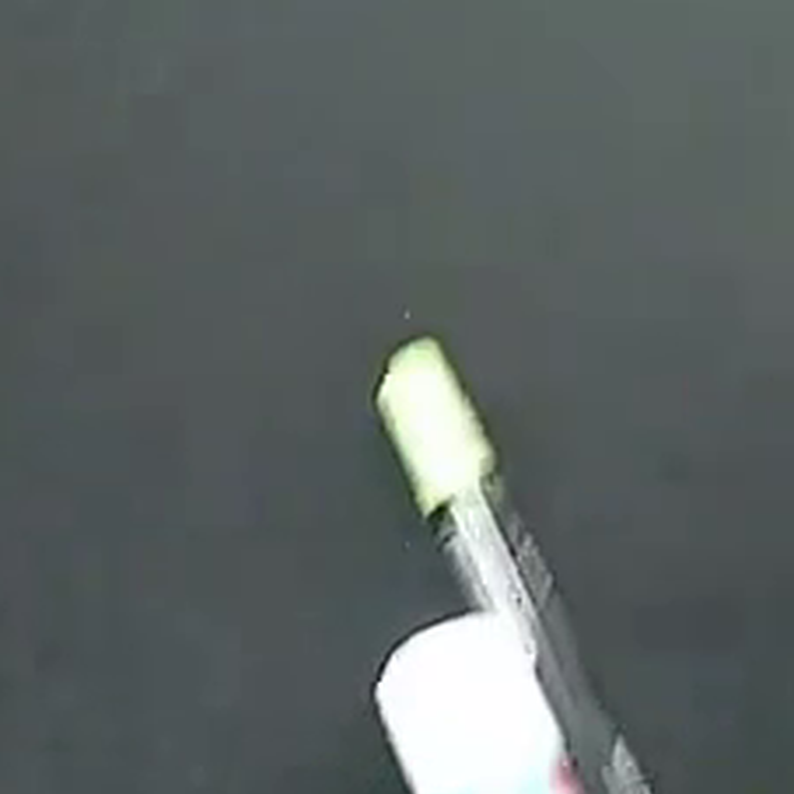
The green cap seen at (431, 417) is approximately 0.013 m in width.
